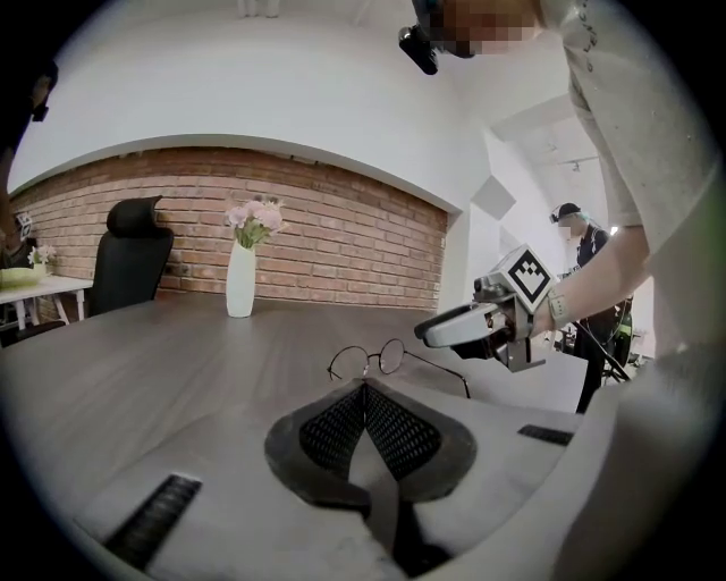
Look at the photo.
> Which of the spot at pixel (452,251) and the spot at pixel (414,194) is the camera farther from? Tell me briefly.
The spot at pixel (452,251), it's more distant.
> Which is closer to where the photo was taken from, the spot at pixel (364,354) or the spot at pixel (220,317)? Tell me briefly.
The closer one is the spot at pixel (364,354).
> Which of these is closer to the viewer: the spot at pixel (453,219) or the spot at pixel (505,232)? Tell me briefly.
The spot at pixel (453,219) is in front.
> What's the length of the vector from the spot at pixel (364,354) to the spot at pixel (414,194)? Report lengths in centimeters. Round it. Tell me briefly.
Best guess: 97 cm.
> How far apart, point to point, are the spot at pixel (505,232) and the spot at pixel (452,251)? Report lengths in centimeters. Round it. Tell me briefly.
73 cm or so.
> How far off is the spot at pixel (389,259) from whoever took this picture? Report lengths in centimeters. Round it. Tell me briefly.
That's 96 cm.
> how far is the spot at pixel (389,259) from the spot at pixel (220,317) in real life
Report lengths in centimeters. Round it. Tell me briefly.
83 cm or so.
